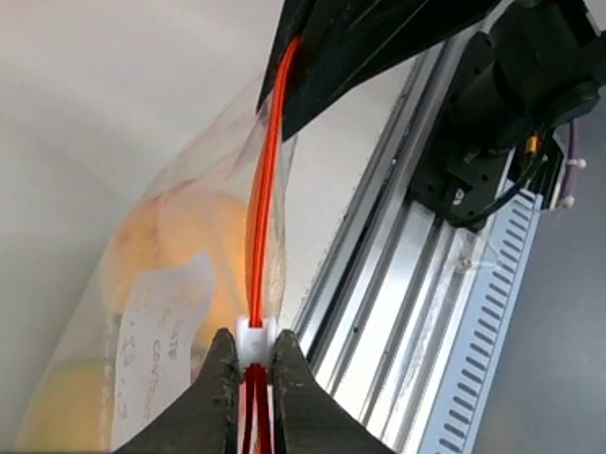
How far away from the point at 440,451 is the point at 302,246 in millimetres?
176

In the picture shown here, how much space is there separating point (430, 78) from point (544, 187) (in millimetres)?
140

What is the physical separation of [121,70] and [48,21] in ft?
0.20

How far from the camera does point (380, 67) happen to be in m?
0.20

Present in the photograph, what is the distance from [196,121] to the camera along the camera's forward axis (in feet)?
1.55

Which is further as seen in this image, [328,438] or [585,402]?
[585,402]

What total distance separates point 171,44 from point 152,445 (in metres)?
0.45

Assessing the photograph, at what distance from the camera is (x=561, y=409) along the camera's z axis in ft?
1.64

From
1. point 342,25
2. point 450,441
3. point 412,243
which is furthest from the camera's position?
point 412,243

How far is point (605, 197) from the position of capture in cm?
60.8

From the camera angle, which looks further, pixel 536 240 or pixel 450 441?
pixel 536 240

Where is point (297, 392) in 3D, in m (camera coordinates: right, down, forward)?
(-0.001, 0.027, 0.102)

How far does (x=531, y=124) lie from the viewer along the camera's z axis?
1.672 feet

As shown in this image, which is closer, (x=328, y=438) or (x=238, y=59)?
(x=328, y=438)

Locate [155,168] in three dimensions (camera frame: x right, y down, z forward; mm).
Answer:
(-104, -41, 445)

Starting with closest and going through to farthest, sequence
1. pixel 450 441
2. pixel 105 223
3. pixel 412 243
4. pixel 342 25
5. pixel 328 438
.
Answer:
pixel 328 438
pixel 342 25
pixel 105 223
pixel 450 441
pixel 412 243

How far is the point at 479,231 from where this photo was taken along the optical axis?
21.03 inches

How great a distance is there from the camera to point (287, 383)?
10.7 centimetres

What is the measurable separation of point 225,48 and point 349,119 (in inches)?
4.50

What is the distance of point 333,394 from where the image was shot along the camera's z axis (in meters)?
0.43

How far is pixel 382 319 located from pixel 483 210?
0.13m

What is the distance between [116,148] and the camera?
0.44 meters

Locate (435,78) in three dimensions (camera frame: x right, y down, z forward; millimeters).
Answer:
(117, -130, 580)
